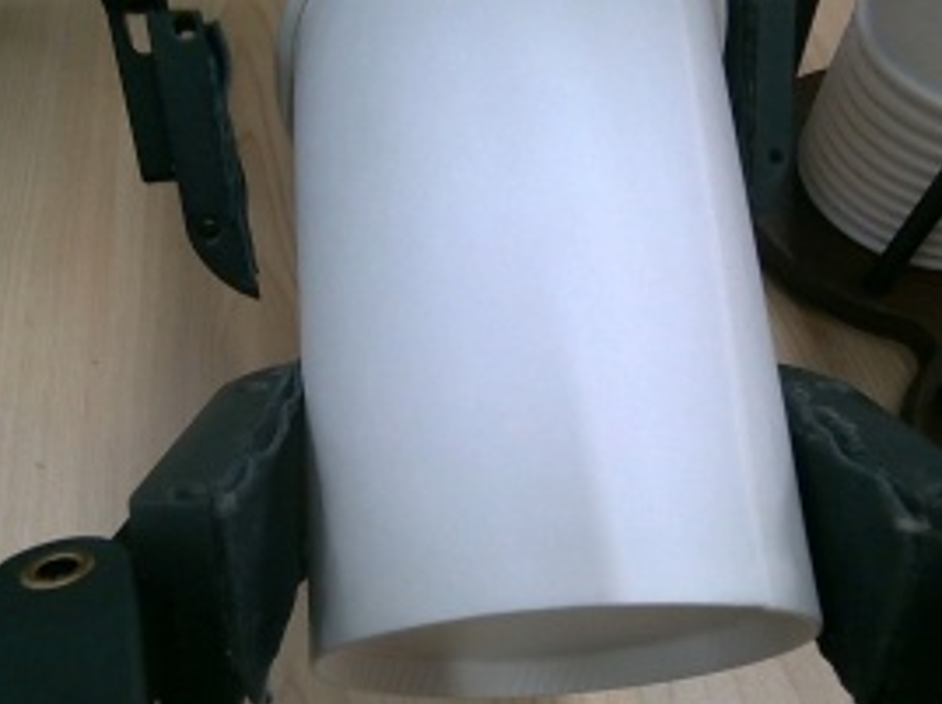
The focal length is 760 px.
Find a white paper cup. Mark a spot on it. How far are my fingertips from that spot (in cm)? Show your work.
Where the fingertips would meet: at (527, 422), depth ~ 11.2 cm
White paper cup: at (558, 530), depth ~ 6.8 cm
Ahead = object depth - fingertip depth = 6.8 - 11.2 = -4.4 cm
Right of the fingertips ~ -0.1 cm
Down from the fingertips ~ 0.7 cm
Distance = sqrt(ahead**2 + right**2 + down**2) = sqrt((-4.4)**2 + (-0.1)**2 + 0.7**2) = 4.5 cm
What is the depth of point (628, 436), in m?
0.071
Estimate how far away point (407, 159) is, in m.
0.081
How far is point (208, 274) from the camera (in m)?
0.239
